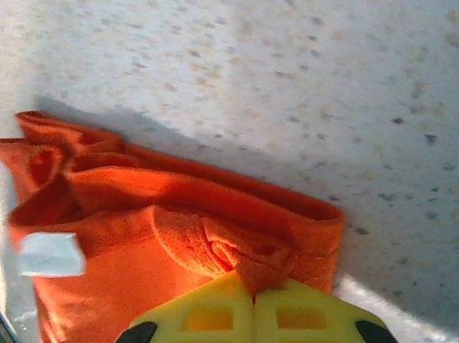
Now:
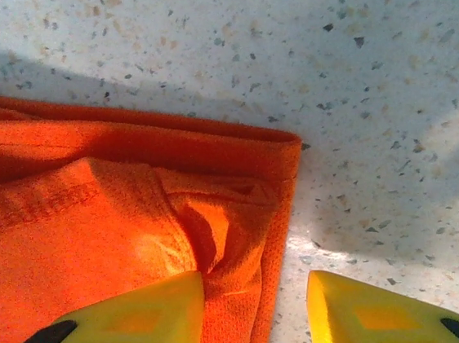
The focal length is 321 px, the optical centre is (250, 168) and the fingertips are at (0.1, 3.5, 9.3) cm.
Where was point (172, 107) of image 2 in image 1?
[247, 169]
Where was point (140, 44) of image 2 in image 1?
[230, 111]
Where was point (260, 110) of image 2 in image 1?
[323, 187]
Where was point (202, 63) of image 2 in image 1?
[276, 135]
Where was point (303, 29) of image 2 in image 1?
[372, 119]
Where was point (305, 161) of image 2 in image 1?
[361, 247]
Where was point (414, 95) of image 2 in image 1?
out of view
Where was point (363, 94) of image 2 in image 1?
[431, 193]
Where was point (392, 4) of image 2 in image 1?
out of view
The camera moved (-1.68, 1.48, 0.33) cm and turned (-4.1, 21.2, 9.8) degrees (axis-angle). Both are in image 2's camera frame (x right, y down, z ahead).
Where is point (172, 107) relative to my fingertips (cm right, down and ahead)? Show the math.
In image 1: (247, 169)
Lens distortion: small
Without the rotation = (247, 169) rotated by (4.1, -21.2, -9.8) degrees = (121, 156)
Disparity in x = 121 - 172 = -51 px
Pixels from centre = 121 - 250 = -129 px
Depth = (focal length * move right - pixels from centre * move ahead) / disparity = (321 * (-1.68) - (-129) * 0.33) / (-51) = (-539.28 - (-42.57)) / (-51) = -496.71 / (-51) = 9.7 cm
Right of the camera = (x - centre x) * depth / focal length = (172 - 250) * 9.7 / 321 = -2.4 cm
Down from the camera = (y - centre y) * depth / focal length = (107 - 168) * 9.7 / 321 = -1.8 cm
From the fingertips = (right, down, depth) - fingertips = (-2.4, -1.8, 9.7) - (0.1, 3.5, 9.3) = (-2.5, -5.3, 0.4) cm
Would closing now pinch that exact spot? no
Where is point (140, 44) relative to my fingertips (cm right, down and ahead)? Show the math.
In image 1: (230, 111)
Lens distortion: small
Without the rotation = (230, 111) rotated by (4.1, -21.2, -9.8) degrees = (88, 95)
Disparity in x = 88 - 140 = -52 px
Pixels from centre = 88 - 250 = -162 px
Depth = (focal length * move right - pixels from centre * move ahead) / disparity = (321 * (-1.68) - (-162) * 0.33) / (-52) = (-539.28 - (-53.46)) / (-52) = -485.82 / (-52) = 9.3 cm
Right of the camera = (x - centre x) * depth / focal length = (140 - 250) * 9.3 / 321 = -3.2 cm
Down from the camera = (y - centre y) * depth / focal length = (44 - 168) * 9.3 / 321 = -3.6 cm
From the fingertips = (right, down, depth) - fingertips = (-3.2, -3.6, 9.3) - (0.1, 3.5, 9.3) = (-3.3, -7.1, 0.0) cm
Would closing now pinch that exact spot? no
